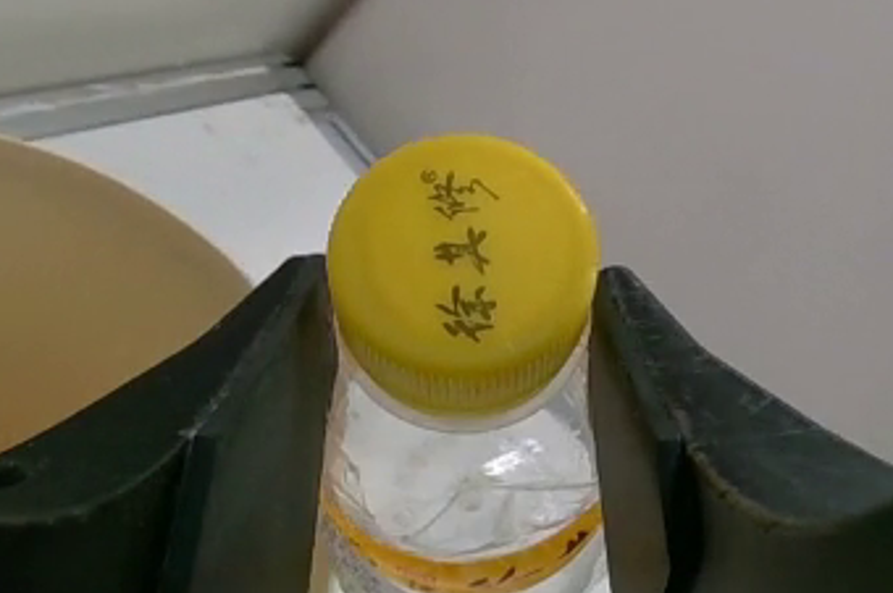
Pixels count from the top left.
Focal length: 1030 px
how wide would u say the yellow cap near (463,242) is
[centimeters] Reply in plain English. The physical width of the yellow cap near (463,242) comes out to 3.1 centimeters.
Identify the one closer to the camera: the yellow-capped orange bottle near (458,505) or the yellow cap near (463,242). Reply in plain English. Between the yellow-capped orange bottle near (458,505) and the yellow cap near (463,242), the one closer to the camera is the yellow cap.
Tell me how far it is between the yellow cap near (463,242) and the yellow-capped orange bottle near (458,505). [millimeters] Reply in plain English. Taking depth into account, the yellow cap near (463,242) and the yellow-capped orange bottle near (458,505) are 48 millimeters apart.
